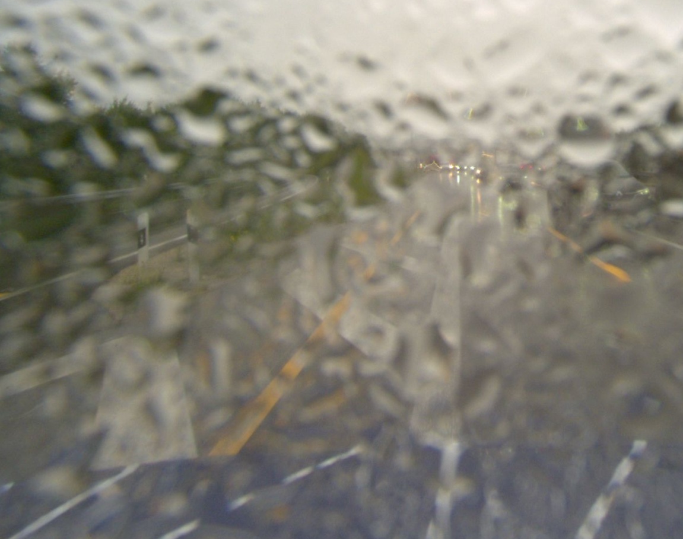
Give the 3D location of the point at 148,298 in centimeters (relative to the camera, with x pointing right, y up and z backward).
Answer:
(-212, -28, -712)

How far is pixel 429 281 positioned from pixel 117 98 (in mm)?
32371

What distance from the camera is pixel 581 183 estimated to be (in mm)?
11666

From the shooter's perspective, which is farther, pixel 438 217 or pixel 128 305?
pixel 438 217

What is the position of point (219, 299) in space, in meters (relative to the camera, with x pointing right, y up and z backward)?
(-1.44, -0.33, -7.64)

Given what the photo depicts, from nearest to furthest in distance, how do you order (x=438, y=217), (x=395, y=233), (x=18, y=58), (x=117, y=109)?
(x=395, y=233)
(x=438, y=217)
(x=18, y=58)
(x=117, y=109)

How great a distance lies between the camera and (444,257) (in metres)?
9.46

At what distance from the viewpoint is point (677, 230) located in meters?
11.1

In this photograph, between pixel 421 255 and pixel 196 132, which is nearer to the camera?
pixel 421 255

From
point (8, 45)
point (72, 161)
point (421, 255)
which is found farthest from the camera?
point (72, 161)

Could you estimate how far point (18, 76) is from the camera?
80.7 ft

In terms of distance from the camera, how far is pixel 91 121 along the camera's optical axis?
29717 mm

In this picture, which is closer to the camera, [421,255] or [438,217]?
[421,255]

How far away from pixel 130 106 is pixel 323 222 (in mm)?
23742

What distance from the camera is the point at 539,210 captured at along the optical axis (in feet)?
55.2

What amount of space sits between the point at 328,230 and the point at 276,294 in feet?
22.4

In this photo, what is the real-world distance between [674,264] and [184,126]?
4687cm

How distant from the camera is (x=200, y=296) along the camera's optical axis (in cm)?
805

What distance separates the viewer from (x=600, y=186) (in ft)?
37.2

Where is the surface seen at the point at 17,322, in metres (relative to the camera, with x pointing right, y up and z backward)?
(-3.58, -0.52, -7.44)

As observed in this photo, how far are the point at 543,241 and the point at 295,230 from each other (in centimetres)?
551

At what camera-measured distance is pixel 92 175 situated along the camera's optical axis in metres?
30.5

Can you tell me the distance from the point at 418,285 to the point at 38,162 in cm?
2328
